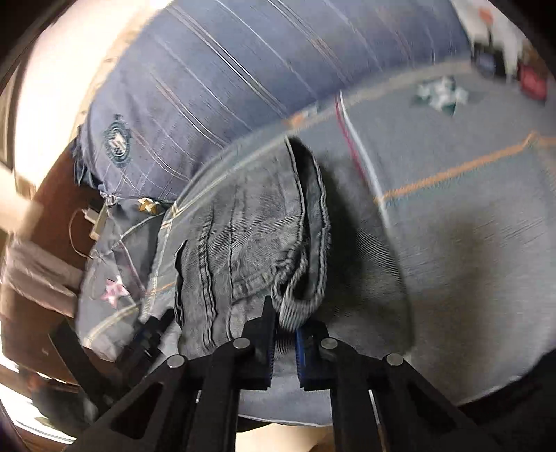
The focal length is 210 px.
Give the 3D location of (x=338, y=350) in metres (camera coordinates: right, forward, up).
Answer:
(0.022, 0.072, -0.041)

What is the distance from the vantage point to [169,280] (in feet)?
1.10

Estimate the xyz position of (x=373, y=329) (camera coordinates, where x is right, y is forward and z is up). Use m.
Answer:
(0.065, 0.132, -0.061)

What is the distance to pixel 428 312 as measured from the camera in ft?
0.37

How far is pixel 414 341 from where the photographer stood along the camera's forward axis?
0.11 metres

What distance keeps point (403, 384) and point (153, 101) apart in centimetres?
61.6

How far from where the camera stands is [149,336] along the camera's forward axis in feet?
0.55

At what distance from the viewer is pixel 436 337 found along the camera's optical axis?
0.10 m

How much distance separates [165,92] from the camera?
35.9 centimetres

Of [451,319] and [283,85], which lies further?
[283,85]

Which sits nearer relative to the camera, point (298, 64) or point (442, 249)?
point (442, 249)

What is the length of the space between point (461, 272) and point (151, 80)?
643 mm

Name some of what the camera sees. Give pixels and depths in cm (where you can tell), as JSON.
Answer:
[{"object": "bed", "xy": [452, 208], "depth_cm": 12.5}, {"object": "pants", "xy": [243, 243]}]

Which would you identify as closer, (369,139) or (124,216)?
(369,139)

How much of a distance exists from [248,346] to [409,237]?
5.25 inches

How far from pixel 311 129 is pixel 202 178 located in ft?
0.94

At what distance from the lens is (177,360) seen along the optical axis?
0.213ft

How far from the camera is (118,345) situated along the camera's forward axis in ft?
1.02
